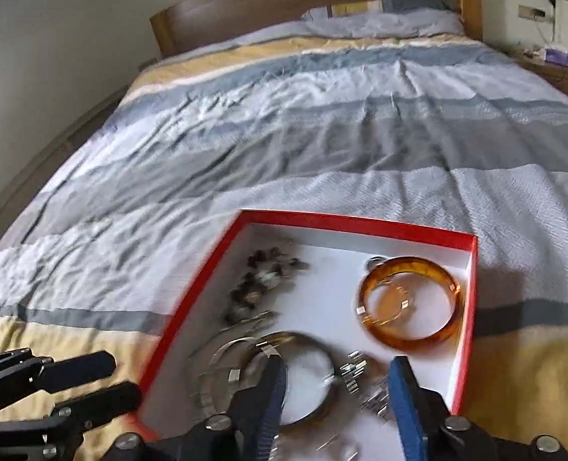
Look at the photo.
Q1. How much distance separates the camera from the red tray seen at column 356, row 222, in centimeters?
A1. 23.5

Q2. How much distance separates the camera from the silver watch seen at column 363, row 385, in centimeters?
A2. 17.4

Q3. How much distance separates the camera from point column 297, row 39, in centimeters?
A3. 119.3

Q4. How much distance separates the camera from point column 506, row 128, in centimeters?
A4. 34.8

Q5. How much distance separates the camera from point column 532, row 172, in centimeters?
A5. 26.1

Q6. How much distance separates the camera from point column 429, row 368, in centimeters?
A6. 16.8

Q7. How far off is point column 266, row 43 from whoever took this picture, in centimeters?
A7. 123.4

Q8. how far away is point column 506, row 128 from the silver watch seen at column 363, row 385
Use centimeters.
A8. 40.5

